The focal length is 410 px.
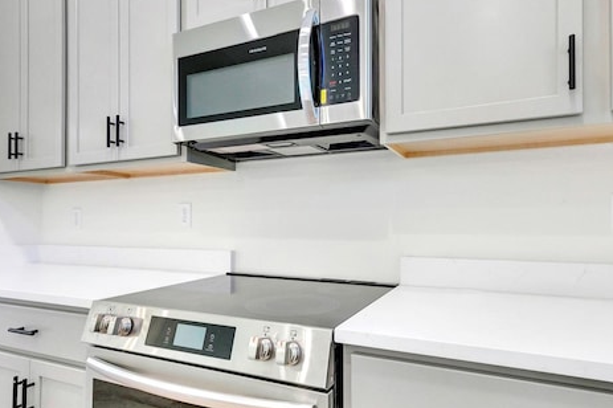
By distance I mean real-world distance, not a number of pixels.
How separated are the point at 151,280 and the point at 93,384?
498 millimetres

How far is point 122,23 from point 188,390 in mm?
1470

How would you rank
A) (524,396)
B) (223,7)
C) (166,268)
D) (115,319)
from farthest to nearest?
(166,268)
(223,7)
(115,319)
(524,396)

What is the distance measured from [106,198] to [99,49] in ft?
2.59

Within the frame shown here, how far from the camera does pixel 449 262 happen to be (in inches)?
54.1

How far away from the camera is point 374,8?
1.24 m

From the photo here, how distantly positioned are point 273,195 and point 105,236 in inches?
41.9

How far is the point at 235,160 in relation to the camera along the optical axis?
6.03 ft

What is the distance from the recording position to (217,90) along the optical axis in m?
1.45

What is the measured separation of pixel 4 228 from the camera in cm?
233

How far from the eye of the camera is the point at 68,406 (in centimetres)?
136

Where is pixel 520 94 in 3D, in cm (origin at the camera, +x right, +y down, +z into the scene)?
(56, -29, 104)

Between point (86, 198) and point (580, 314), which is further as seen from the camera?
point (86, 198)

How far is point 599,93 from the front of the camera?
97 cm

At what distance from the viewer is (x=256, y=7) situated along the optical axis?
1.43 m

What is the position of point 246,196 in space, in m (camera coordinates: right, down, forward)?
(-0.26, -0.03, 1.83)

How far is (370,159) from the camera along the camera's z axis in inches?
61.3

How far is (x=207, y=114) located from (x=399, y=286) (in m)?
0.92

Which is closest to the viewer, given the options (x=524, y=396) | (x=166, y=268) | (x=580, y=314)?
(x=524, y=396)

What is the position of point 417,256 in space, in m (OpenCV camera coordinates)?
(0.41, 0.19, 1.46)

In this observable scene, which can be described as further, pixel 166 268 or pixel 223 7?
pixel 166 268

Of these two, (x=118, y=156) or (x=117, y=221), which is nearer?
(x=118, y=156)

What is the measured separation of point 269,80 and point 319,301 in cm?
73
